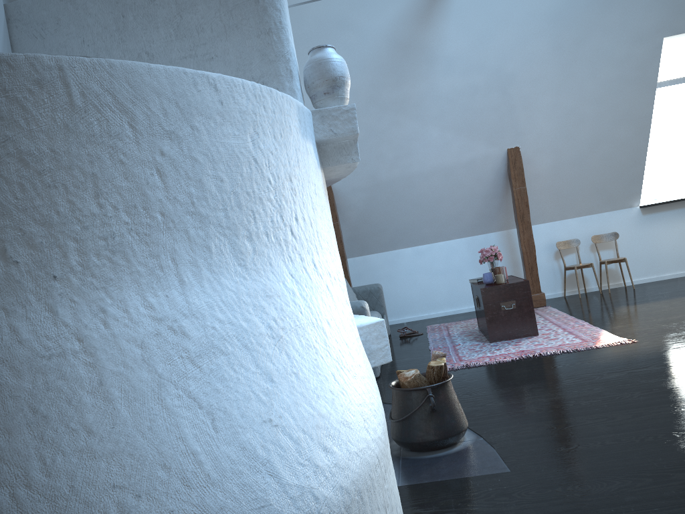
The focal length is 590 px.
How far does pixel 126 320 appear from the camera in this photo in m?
1.44

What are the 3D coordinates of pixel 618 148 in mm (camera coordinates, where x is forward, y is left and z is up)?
(6828, -3176, 1244)

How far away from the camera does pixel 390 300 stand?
777cm

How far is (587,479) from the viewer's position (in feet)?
7.20

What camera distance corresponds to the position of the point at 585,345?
14.5 feet

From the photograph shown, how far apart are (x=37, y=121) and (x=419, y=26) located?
16.6 ft

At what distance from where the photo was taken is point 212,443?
1.33 metres

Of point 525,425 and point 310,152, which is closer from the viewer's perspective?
point 310,152

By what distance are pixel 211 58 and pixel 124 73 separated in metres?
0.95

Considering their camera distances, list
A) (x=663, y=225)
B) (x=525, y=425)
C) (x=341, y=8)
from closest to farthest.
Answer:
(x=525, y=425)
(x=341, y=8)
(x=663, y=225)

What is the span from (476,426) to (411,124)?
13.9ft

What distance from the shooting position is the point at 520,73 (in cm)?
620

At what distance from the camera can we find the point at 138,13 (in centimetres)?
249

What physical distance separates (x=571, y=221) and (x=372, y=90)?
123 inches

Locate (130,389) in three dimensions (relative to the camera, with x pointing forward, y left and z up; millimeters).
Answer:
(1349, 481, -300)

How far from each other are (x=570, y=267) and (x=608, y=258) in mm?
659

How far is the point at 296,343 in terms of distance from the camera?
1.74 metres

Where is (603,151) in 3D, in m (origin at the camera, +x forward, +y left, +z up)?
(6.85, -3.02, 1.22)

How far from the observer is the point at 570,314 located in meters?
5.97

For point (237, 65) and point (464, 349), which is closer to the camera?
point (237, 65)

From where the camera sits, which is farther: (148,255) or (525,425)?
(525,425)

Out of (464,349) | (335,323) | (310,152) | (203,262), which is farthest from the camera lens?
(464,349)

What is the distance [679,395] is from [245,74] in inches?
101
